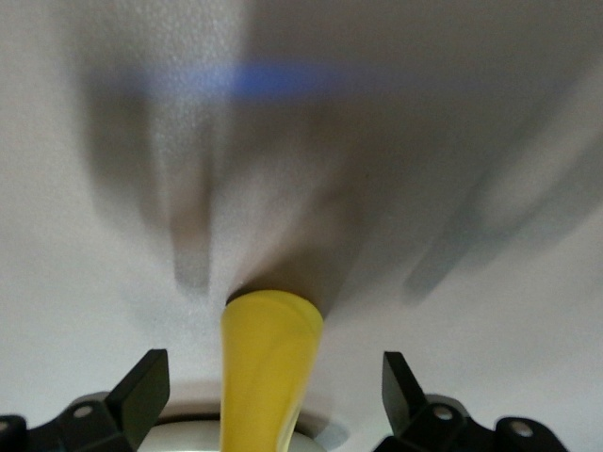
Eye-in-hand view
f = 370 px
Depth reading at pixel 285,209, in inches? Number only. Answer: 4.6
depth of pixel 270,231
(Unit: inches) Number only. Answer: 4.9
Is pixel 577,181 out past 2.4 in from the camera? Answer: yes
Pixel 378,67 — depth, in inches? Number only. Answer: 3.3
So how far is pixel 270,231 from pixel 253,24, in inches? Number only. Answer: 2.6
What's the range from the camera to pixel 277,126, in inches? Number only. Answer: 3.8
